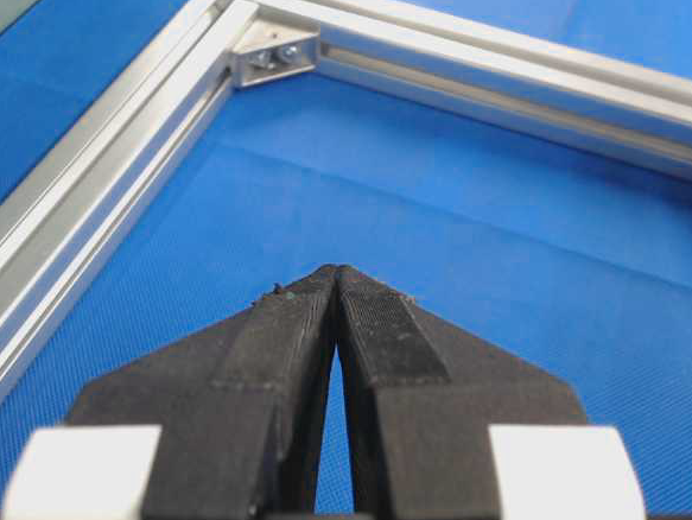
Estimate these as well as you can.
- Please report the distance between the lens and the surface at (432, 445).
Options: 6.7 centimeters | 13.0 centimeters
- 6.7 centimeters
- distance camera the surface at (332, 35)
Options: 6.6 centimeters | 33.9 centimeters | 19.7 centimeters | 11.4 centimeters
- 33.9 centimeters
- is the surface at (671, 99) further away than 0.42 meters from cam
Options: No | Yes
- No
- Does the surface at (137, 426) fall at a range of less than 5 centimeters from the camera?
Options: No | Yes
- No
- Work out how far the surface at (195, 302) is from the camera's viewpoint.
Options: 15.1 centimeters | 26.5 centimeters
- 26.5 centimeters
